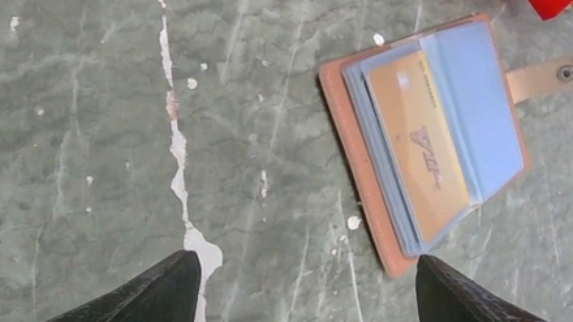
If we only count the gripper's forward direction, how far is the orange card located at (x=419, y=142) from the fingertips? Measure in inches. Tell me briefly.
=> Estimated 4.0 inches.
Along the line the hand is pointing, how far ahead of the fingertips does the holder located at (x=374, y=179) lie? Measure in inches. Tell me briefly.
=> The holder located at (x=374, y=179): 3.2 inches.
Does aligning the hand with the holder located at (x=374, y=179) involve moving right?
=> Yep.
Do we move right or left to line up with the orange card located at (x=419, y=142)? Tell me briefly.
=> Easy: right.
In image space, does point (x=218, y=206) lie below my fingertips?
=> Nope.
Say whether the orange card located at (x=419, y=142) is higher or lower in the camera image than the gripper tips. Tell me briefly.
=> In the camera image, the orange card located at (x=419, y=142) appears higher than the gripper tips.
